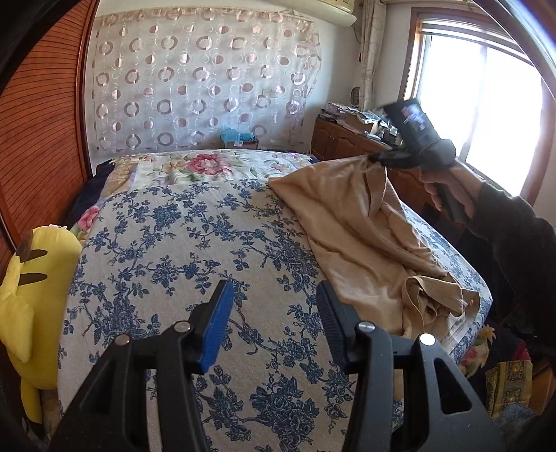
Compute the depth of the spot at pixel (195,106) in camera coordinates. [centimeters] 159.3 centimeters
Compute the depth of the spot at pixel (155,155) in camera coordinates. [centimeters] 112.8 centimeters
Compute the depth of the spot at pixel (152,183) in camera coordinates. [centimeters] 87.9 centimeters
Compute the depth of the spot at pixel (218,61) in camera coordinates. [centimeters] 139.8 centimeters
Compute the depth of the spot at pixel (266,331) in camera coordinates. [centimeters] 19.0 centimeters
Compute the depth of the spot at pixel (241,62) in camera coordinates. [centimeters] 146.9 centimeters
